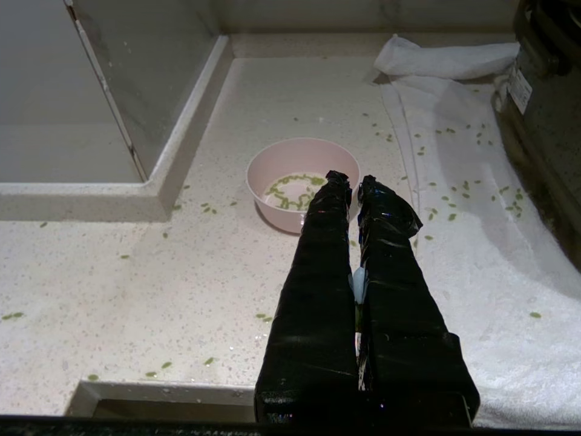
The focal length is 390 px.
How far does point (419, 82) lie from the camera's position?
58.8 cm

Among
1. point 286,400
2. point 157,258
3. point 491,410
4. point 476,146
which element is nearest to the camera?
point 286,400

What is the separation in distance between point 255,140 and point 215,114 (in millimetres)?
88

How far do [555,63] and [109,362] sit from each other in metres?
0.465

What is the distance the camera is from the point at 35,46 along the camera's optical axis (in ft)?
1.068

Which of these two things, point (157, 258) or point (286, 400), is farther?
point (157, 258)

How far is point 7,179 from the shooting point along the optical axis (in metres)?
0.423

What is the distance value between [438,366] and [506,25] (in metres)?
0.742

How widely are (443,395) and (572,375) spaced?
31.2 centimetres

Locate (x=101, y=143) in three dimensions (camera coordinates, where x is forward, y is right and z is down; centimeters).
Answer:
(38.4, -17.9, -7.1)

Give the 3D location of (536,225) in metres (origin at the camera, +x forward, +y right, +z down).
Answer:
(0.398, 0.258, 0.008)

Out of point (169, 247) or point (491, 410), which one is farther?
point (169, 247)

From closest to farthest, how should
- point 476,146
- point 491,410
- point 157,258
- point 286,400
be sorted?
point 286,400, point 491,410, point 157,258, point 476,146

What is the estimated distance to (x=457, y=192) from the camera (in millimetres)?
440

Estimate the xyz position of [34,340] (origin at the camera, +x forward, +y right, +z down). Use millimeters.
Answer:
(347, -219, 105)

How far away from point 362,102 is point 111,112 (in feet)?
1.163

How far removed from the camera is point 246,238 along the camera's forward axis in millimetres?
414

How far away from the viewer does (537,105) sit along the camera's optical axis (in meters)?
0.371

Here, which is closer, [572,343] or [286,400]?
[286,400]

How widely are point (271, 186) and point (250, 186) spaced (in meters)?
0.049

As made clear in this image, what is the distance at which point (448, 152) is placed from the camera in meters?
0.486

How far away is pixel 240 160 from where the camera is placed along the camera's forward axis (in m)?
0.500

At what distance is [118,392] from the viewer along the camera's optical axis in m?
0.321
